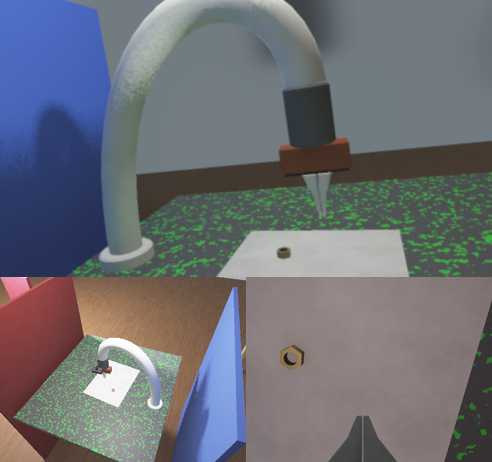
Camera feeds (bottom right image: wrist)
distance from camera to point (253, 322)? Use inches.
8.1in
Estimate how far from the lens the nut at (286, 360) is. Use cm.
21.0cm
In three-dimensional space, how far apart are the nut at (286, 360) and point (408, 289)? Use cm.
12.7cm
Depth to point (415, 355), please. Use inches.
8.6in
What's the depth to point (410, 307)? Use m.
0.206m
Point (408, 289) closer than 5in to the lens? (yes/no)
No
